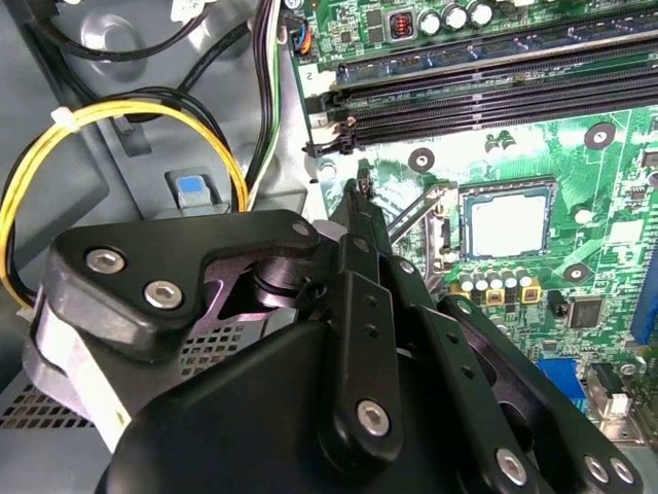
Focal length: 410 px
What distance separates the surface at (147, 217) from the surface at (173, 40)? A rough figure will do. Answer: ~10 cm.
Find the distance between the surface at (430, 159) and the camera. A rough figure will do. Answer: ~19 cm.
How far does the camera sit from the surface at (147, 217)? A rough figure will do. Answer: ~23 cm.
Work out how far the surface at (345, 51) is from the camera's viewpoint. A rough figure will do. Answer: ~16 cm.
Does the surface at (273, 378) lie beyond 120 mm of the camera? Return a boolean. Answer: False
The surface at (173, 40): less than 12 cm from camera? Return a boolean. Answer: False
